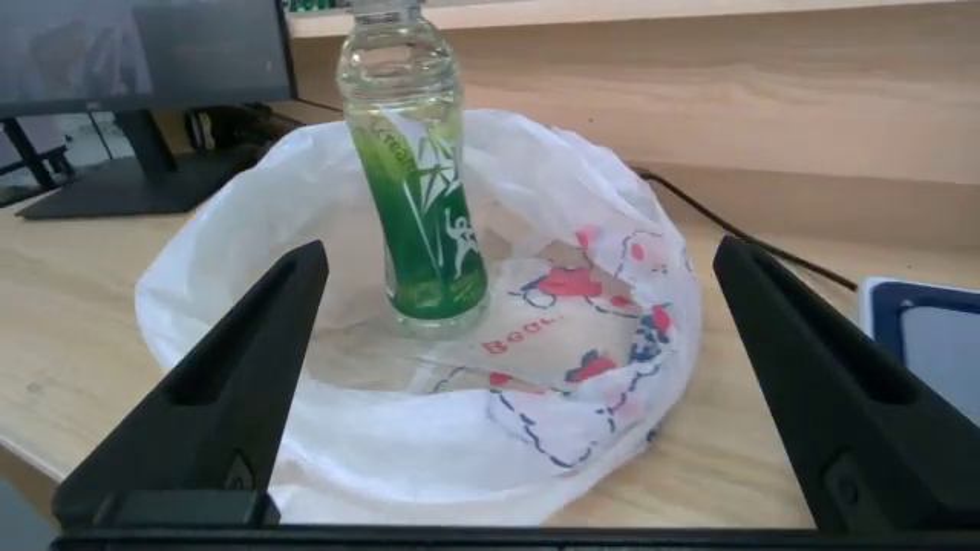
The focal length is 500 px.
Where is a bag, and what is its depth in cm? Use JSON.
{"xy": [464, 430], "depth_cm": 23.8}
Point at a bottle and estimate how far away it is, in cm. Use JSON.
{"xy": [395, 68], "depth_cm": 25.2}
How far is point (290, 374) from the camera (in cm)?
10.0
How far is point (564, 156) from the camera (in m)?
0.377
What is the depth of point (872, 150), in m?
0.469
